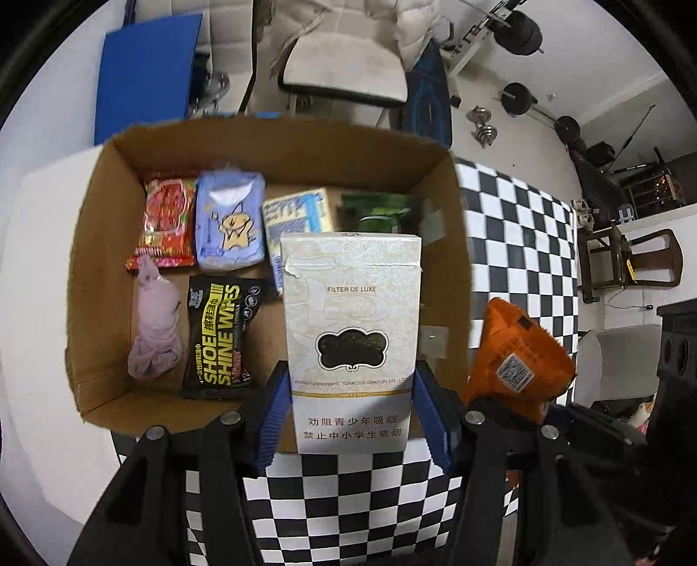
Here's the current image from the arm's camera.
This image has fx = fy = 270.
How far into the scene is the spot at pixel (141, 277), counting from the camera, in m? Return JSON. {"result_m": 0.183}
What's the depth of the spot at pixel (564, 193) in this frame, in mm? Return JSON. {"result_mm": 1516}
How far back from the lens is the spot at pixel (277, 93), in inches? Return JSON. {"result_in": 38.1}
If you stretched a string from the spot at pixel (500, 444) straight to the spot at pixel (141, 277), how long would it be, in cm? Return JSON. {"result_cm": 26.8}
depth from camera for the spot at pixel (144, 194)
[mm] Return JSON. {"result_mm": 223}
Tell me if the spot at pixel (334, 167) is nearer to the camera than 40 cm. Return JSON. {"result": true}
